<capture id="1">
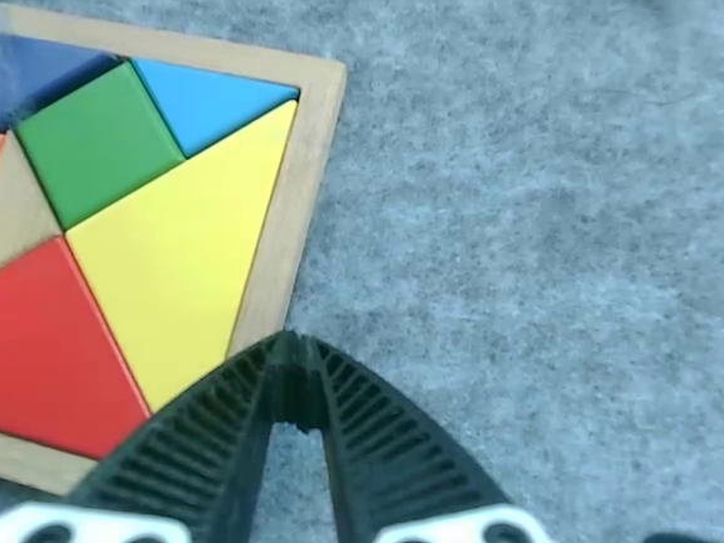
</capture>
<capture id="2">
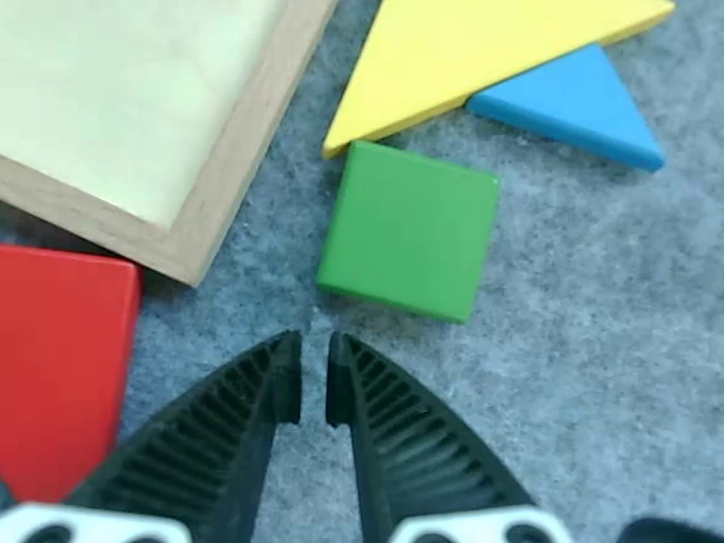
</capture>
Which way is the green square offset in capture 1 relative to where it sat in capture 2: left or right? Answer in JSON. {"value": "left"}
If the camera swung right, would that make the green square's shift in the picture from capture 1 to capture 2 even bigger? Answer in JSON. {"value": "no"}
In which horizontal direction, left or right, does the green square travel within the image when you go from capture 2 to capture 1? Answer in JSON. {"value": "left"}
